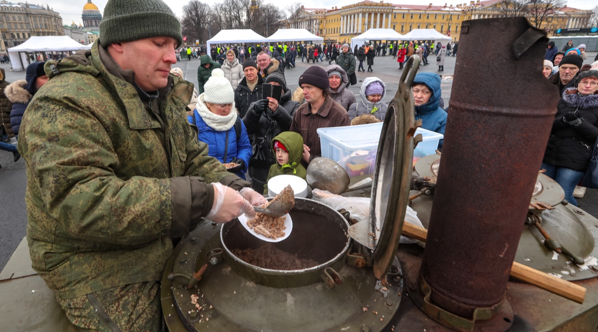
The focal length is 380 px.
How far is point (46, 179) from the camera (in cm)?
80.6
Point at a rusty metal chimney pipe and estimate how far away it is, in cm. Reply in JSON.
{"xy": [487, 163], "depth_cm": 77.4}
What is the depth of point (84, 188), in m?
0.82
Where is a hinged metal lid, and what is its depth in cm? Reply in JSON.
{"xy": [392, 177], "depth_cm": 77.5}
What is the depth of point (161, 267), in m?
1.09
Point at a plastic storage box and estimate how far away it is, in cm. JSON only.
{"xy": [366, 146], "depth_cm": 170.4}
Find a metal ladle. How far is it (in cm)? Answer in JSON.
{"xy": [332, 177], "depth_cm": 154.6}
